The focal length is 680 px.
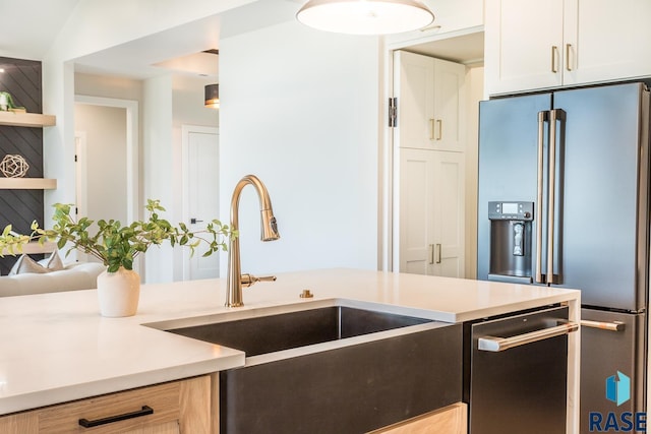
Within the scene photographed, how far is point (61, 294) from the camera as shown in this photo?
2.18 metres

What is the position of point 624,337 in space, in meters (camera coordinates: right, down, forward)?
(1.22, 0.50, 2.78)

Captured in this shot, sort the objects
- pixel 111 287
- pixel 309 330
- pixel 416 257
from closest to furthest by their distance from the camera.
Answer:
pixel 111 287
pixel 309 330
pixel 416 257

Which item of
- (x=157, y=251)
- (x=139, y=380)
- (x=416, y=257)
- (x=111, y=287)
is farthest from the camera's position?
(x=157, y=251)

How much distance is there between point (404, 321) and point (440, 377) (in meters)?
0.25

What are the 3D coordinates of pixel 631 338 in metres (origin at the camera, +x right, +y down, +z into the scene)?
(1.25, 0.50, 2.77)

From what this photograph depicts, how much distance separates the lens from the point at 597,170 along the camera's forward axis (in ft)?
9.35

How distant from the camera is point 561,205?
295cm

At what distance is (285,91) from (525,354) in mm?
2956

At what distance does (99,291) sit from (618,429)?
87.5 inches

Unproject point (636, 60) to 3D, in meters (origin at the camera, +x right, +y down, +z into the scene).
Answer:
(1.29, -0.65, 2.82)

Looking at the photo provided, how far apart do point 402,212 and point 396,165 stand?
0.93 ft

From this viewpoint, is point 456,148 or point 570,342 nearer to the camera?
point 570,342

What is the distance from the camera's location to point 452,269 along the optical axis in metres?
4.36

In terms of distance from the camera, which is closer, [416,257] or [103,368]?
[103,368]

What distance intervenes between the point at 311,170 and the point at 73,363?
322 centimetres

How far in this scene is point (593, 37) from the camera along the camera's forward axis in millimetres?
2941

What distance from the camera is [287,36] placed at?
4531 mm

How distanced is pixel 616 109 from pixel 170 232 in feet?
6.34

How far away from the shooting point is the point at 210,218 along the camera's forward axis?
25.2 ft

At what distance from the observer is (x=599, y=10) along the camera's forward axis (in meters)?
2.92

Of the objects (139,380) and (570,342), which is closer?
(139,380)

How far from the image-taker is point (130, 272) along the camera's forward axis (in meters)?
1.77
